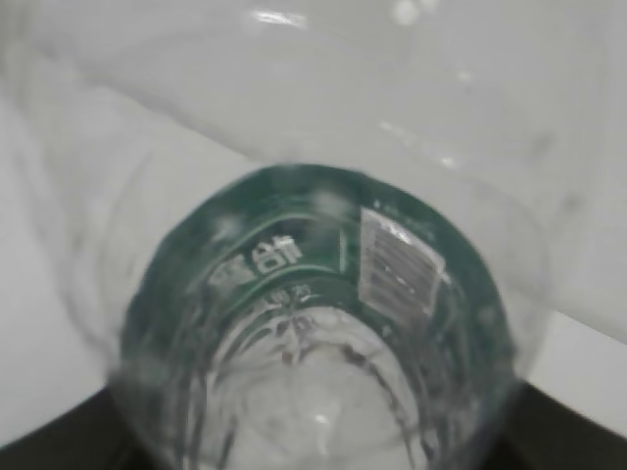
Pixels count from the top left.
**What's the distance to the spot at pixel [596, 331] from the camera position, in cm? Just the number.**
47.3

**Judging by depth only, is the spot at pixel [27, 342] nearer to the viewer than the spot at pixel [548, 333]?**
yes

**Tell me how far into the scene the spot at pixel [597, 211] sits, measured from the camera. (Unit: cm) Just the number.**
42.2

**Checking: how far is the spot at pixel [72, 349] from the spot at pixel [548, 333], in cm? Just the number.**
42.1

